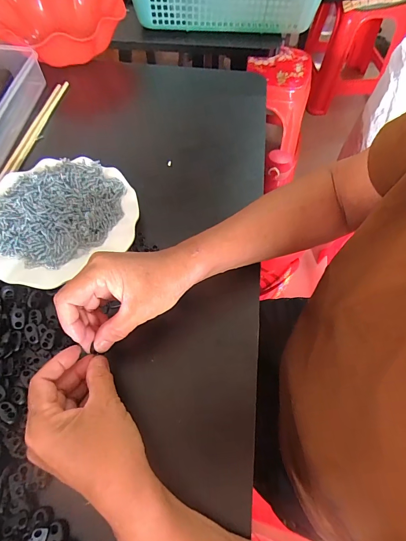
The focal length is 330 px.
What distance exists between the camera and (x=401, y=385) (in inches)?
8.27

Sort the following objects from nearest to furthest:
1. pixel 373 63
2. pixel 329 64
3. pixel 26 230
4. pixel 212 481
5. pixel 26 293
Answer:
1. pixel 212 481
2. pixel 26 293
3. pixel 26 230
4. pixel 329 64
5. pixel 373 63

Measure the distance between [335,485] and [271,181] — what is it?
62.1cm

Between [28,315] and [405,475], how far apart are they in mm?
346

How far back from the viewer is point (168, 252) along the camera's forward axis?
31.2 centimetres

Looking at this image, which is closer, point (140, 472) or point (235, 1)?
point (140, 472)

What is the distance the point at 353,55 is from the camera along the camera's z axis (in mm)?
1807

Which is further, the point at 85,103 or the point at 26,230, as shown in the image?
the point at 85,103

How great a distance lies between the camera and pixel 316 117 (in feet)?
5.630

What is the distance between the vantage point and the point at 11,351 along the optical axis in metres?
0.323

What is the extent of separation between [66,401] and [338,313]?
0.262 m

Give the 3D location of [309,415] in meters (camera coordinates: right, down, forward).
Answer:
(0.103, 0.142, 0.315)

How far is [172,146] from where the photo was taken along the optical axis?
560mm

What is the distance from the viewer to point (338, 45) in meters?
1.494

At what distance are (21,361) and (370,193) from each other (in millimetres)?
378

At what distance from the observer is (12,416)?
0.288 metres

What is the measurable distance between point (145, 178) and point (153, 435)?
12.34 inches

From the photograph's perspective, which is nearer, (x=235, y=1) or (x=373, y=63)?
(x=235, y=1)

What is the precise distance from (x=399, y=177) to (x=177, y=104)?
389 millimetres

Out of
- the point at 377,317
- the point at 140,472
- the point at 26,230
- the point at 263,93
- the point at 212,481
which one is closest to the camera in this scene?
the point at 140,472

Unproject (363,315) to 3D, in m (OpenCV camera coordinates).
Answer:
(0.132, 0.037, 0.270)

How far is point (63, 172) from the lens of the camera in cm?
42.0

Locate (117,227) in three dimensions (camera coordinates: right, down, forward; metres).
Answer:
(-0.102, -0.050, 0.395)
